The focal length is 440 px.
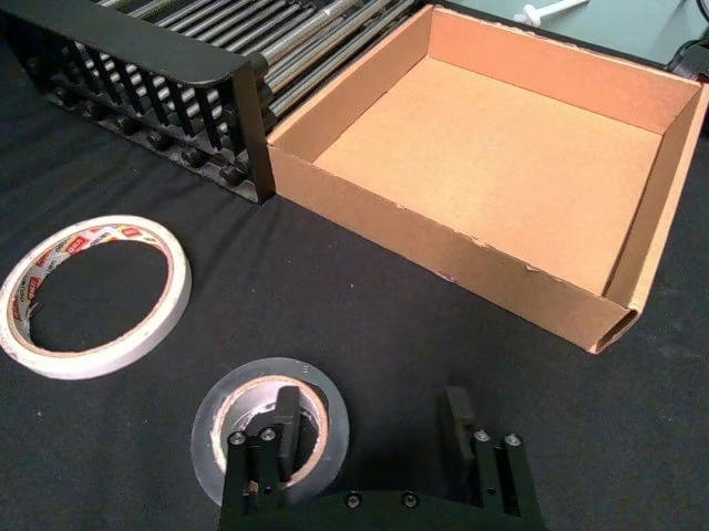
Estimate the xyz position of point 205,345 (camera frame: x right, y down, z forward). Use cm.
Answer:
(-7.3, 3.5, 20.8)

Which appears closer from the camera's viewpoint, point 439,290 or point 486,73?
point 439,290

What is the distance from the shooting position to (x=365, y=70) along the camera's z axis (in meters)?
0.289

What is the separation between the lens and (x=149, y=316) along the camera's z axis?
0.665 feet

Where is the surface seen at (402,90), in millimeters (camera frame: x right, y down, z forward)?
(35, -140, 333)

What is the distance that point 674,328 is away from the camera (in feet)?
0.702

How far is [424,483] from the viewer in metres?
0.173

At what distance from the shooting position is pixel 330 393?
179 mm

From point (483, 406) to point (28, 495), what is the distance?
0.188m

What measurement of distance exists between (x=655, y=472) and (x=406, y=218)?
151 mm

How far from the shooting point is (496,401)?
0.631ft

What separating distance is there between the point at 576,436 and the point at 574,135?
0.211 meters

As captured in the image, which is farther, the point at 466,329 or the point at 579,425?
the point at 466,329

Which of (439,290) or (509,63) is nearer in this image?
(439,290)

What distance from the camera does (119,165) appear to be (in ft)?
0.939

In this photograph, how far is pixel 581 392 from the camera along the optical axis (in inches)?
7.68

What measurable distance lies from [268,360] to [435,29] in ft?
0.973

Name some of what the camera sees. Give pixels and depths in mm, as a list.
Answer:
- white tape (94,293): 226 mm
- tabletop (133,443): 182 mm
- silver tape (211,435): 168 mm
- brown box (500,154): 290 mm
